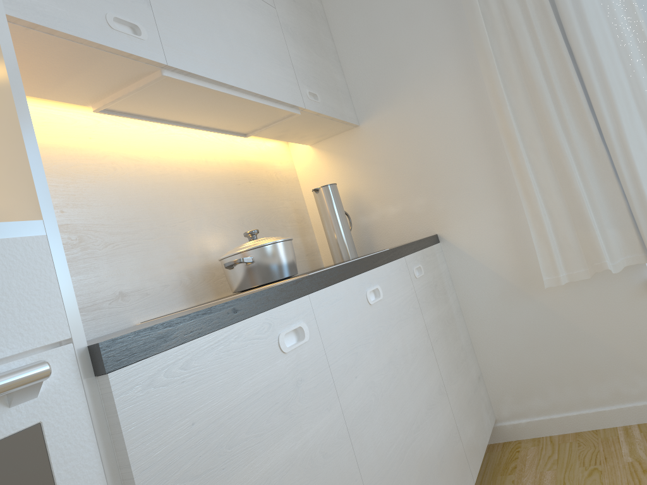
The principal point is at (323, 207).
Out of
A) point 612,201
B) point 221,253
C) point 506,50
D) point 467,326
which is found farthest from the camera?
point 467,326

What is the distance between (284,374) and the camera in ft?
3.52

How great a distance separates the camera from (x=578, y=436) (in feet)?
7.49

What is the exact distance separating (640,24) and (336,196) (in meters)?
1.37

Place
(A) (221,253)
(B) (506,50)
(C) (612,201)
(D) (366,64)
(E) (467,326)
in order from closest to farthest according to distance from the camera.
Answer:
(A) (221,253) < (C) (612,201) < (B) (506,50) < (E) (467,326) < (D) (366,64)

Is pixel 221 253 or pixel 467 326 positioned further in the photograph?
pixel 467 326

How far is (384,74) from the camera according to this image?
2.63 m

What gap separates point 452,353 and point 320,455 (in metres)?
1.18

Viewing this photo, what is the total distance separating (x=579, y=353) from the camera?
2.32 m

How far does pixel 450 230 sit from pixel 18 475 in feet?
7.00

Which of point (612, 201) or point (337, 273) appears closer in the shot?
point (337, 273)

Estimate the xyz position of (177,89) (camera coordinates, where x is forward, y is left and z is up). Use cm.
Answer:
(155, 40, 33)

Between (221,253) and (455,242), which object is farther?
(455,242)

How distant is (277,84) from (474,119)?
97 centimetres

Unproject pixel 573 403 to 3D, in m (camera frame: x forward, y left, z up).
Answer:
(2.33, -1.04, -0.82)

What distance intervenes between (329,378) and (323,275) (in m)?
0.25

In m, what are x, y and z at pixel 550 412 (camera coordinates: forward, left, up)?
(2.37, -0.96, -0.87)

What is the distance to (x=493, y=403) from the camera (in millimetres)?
2462

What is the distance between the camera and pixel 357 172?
269 centimetres

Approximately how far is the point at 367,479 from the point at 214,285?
912mm

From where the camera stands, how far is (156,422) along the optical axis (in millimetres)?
756

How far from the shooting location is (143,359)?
78 centimetres

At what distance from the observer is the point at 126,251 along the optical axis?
1.62m
